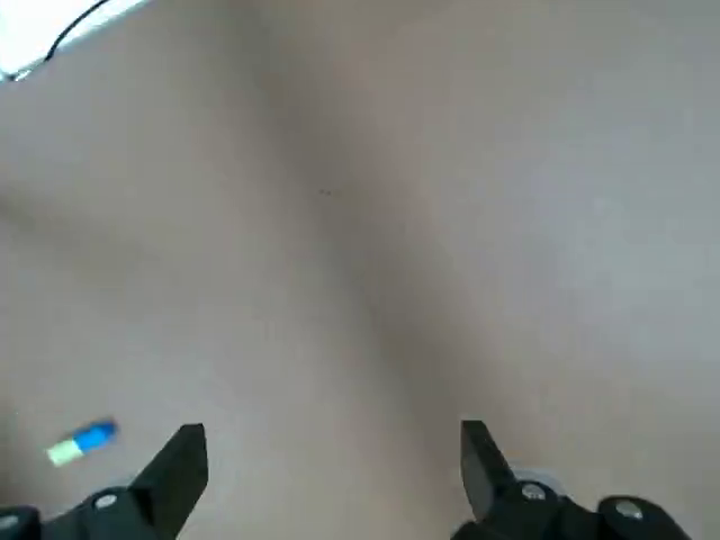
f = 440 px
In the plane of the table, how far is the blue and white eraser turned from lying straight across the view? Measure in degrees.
roughly 27 degrees
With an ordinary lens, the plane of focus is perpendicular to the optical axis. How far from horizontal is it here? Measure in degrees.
roughly 8 degrees
